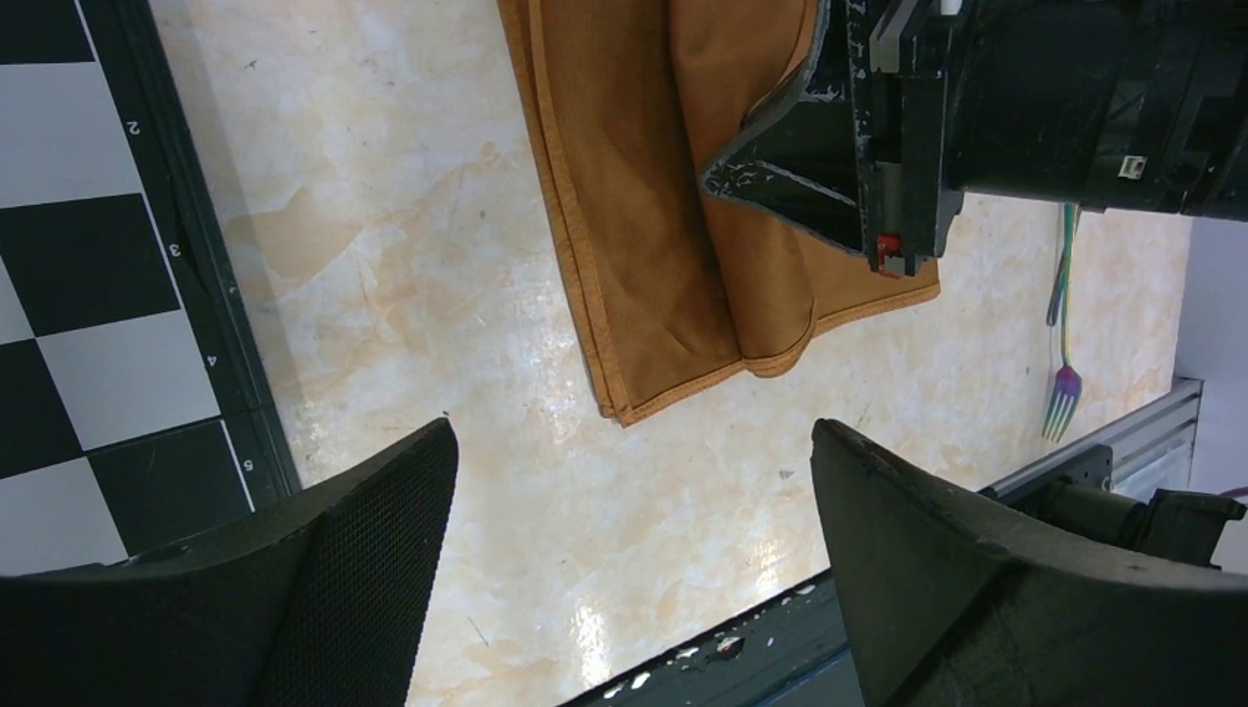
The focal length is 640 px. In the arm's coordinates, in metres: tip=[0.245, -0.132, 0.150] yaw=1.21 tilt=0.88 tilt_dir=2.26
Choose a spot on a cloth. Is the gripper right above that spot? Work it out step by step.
Cloth: at (704, 286)
Spot straight below the gripper: (465, 361)
Error right in the picture: about 0.121 m
Error up in the picture: about 0.030 m
Picture right, in the arm's axes = (cos(yaw), sin(yaw)) = (cos(1.21), sin(1.21)) = (0.353, 0.936)
Picture up, in the arm's axes = (-sin(yaw), cos(yaw)) = (-0.936, 0.353)
Move = error right * picture right + error up * picture up = 0.121 * (0.353, 0.936) + 0.030 * (-0.936, 0.353) = (0.015, 0.124) m
New position = tip + move = (0.245, -0.132) + (0.015, 0.124) = (0.260, -0.008) m
Length of the move = sqrt(0.015^2 + 0.124^2) = 0.125 m
Lined up (within 0.02 m)? 0.125 >= 0.02, so no
